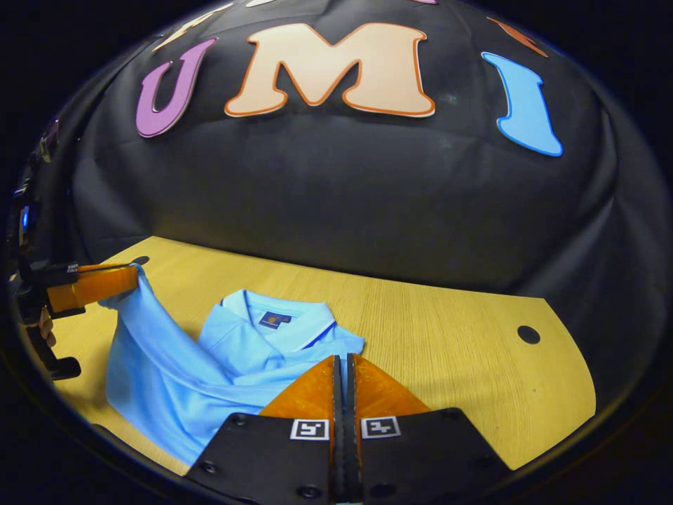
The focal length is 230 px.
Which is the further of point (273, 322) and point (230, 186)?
point (230, 186)

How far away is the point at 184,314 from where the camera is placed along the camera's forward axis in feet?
0.915

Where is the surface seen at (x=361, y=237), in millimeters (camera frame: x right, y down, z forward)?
(44, -30, 395)

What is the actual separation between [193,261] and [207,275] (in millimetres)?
81

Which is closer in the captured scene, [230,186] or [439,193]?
[439,193]

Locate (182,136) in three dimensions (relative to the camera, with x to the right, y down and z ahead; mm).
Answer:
(-322, -276, 322)

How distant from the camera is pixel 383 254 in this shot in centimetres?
40.8

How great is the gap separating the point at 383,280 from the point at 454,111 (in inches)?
15.05

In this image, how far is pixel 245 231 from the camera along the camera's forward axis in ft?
1.391

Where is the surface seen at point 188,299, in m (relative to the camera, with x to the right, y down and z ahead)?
(-0.253, 0.088, 0.316)

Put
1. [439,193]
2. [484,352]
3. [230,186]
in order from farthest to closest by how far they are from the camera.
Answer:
[230,186], [439,193], [484,352]

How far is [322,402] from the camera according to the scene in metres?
0.081

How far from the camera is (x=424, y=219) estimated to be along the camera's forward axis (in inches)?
14.14

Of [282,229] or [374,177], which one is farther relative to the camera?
[282,229]

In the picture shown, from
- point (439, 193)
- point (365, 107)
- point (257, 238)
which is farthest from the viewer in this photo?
point (257, 238)

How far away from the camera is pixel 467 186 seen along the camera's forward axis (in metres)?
0.315

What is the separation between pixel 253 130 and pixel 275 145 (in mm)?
55

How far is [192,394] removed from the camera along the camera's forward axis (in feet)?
0.497

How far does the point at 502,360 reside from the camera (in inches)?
8.76

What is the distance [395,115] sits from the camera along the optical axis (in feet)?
0.925

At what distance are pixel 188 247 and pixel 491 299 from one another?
0.712 m

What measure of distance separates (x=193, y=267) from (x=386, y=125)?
1.553 ft

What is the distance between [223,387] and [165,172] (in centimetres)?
49.1
